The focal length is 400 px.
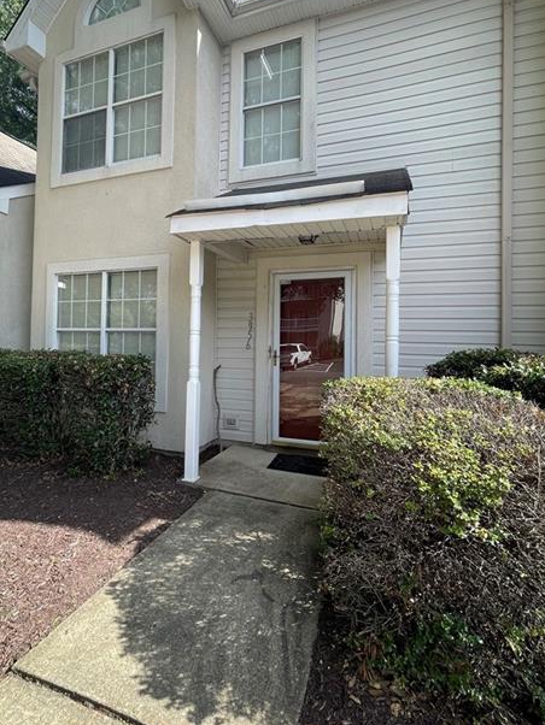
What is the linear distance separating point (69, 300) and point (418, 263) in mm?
5224

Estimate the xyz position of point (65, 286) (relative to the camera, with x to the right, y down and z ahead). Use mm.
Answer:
(-3324, -1235, 6099)

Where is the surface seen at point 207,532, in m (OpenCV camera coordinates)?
(-0.58, 1.49, 3.60)

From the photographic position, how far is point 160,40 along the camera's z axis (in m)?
5.37

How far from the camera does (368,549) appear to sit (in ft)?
7.57

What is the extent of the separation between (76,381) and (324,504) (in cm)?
339

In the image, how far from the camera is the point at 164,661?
225cm

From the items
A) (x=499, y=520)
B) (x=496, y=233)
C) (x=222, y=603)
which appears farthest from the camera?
(x=496, y=233)

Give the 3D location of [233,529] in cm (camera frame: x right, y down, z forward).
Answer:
(-37, 148, 367)

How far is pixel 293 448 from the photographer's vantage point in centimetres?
583

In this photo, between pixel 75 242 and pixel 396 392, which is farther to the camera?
pixel 75 242

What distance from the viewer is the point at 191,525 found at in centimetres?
371

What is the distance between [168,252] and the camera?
210 inches

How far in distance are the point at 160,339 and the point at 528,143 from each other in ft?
16.9

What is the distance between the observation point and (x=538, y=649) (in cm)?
200

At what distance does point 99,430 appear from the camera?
4612 millimetres

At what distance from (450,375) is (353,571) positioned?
2.62 meters

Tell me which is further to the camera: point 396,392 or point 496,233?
point 496,233

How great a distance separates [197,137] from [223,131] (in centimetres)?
88

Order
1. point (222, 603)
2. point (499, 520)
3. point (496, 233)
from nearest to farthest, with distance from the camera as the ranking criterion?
point (499, 520) < point (222, 603) < point (496, 233)

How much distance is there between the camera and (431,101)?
502 cm

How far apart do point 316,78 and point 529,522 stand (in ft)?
19.4

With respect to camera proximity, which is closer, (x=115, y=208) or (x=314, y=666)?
(x=314, y=666)
